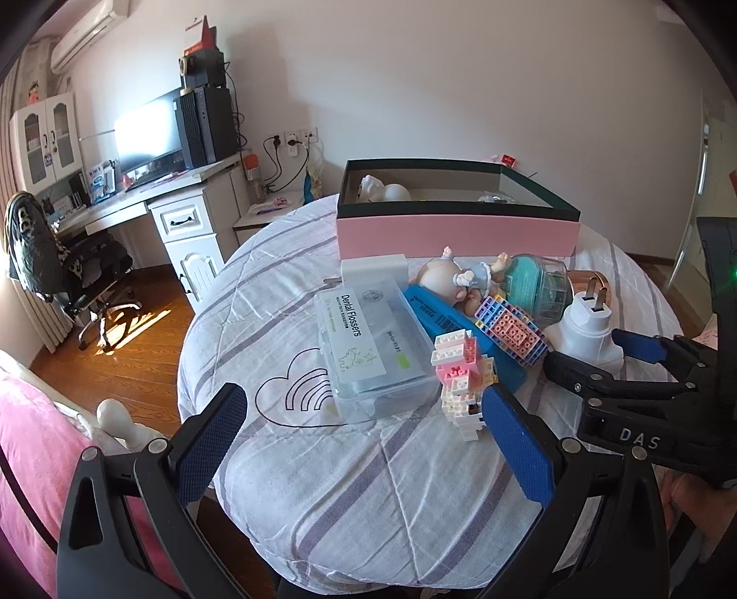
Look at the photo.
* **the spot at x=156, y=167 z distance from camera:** 120 centimetres
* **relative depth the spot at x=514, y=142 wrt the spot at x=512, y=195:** 83 centimetres
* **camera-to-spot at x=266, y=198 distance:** 136 centimetres
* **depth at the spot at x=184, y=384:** 20 centimetres
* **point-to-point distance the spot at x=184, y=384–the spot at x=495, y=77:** 173 centimetres
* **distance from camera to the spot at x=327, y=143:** 129 centimetres
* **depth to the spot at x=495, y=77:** 102 centimetres
